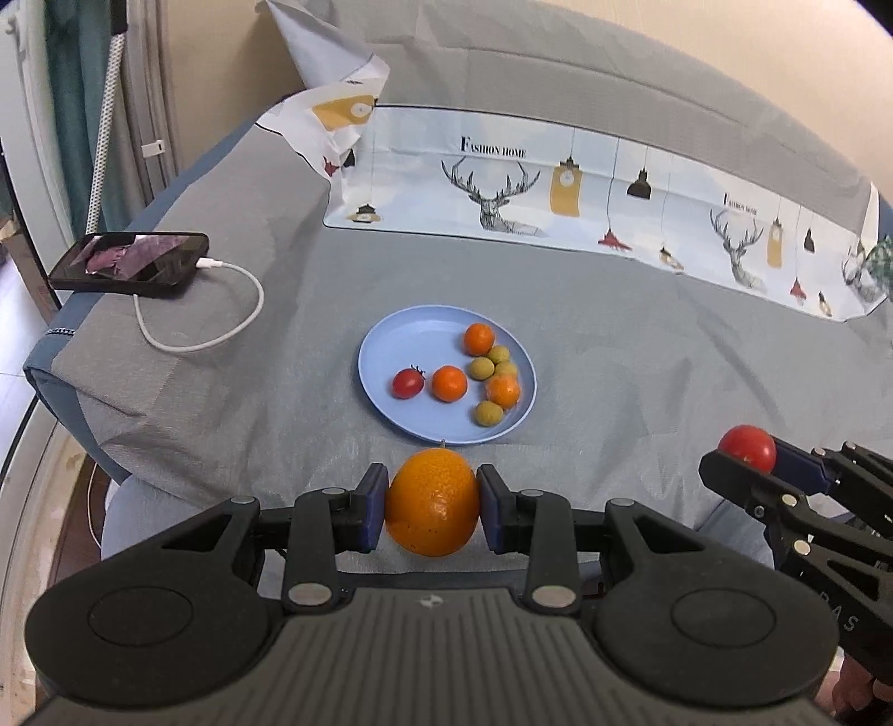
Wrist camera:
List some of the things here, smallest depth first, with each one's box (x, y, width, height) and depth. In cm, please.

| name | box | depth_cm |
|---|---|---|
| black smartphone | [49, 232, 160, 65] | 27.5 |
| green olive | [474, 401, 29, 26] | 41.8 |
| green olive | [468, 357, 27, 24] | 45.9 |
| green olive | [494, 361, 24, 17] | 46.1 |
| green olive | [487, 346, 24, 19] | 47.4 |
| blue plate | [358, 305, 178, 140] | 49.3 |

